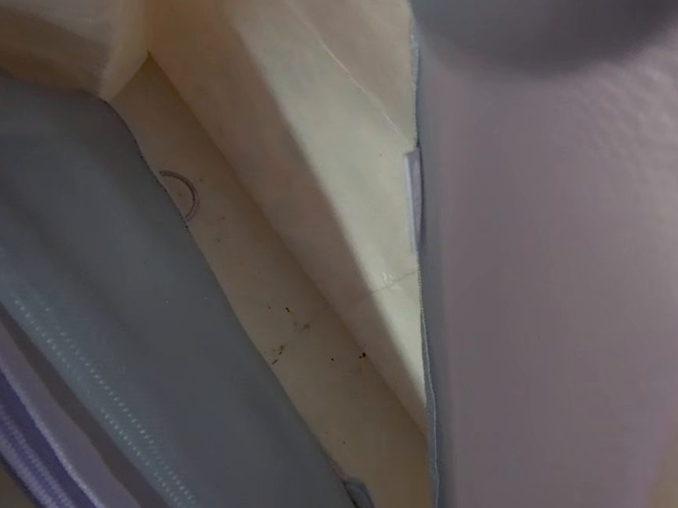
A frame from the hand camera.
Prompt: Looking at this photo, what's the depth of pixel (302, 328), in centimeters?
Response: around 29.1 cm

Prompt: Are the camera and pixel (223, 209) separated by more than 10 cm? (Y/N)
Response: Y

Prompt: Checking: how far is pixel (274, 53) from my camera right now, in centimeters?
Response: around 22.4 cm

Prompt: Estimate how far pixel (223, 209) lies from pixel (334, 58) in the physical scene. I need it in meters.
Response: around 0.105 m

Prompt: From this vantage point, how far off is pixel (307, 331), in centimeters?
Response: around 29.2 cm

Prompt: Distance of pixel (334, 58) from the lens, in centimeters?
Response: around 20.9 cm

